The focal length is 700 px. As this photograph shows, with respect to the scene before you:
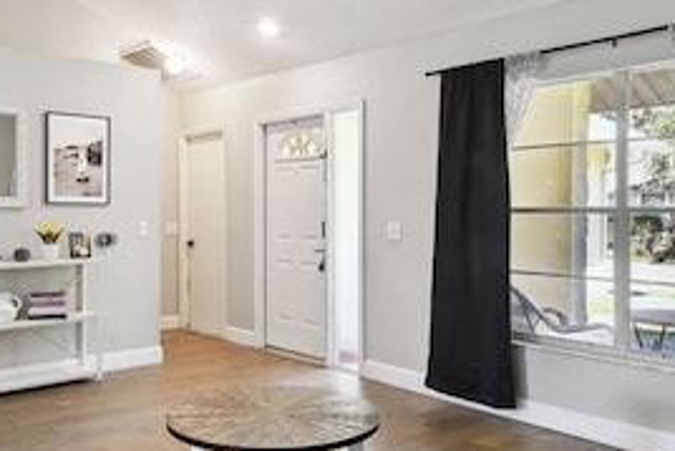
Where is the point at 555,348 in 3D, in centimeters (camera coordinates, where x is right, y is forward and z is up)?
(130, 431, -74)

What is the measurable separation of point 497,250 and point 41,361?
3.46m

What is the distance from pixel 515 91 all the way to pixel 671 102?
890mm

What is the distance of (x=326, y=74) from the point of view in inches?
227

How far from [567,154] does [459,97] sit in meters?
0.79

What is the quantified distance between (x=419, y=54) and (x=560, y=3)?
3.59 feet

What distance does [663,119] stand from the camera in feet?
12.8

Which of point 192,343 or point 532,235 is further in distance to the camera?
point 192,343

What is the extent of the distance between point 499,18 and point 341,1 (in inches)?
43.5

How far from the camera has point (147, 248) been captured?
5822 millimetres

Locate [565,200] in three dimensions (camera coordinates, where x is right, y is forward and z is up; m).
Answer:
(1.38, 4.33, 0.16)

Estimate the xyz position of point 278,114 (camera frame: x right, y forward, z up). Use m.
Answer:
(-0.54, 6.20, 1.00)

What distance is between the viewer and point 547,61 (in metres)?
4.31

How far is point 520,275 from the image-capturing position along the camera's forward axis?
4.53 m

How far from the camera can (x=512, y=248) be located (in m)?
4.54

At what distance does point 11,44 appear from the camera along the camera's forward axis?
18.5 ft

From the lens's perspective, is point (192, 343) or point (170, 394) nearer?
point (170, 394)

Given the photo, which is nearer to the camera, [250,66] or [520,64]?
[520,64]

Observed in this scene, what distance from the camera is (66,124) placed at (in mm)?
5304

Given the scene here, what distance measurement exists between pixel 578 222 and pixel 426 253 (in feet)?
3.61

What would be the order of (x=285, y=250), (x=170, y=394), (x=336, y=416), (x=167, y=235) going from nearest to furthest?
(x=336, y=416)
(x=170, y=394)
(x=285, y=250)
(x=167, y=235)

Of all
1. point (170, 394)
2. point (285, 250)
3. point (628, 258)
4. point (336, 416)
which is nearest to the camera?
point (336, 416)

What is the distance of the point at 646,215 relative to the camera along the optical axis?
13.0ft
